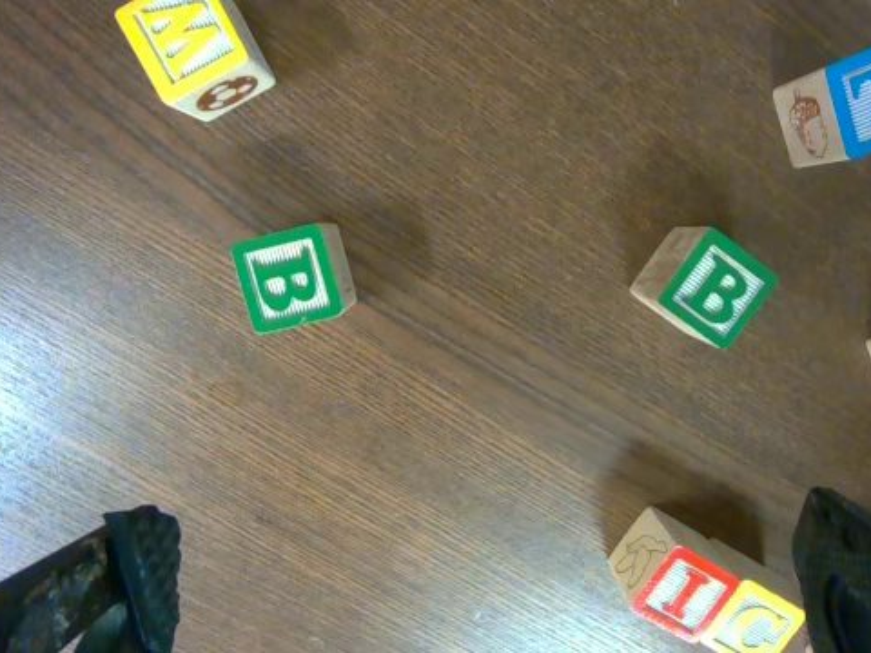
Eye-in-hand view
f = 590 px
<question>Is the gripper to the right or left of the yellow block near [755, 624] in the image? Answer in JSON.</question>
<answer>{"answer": "left"}</answer>
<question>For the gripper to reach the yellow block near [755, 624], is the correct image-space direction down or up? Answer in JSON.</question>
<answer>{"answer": "down"}</answer>
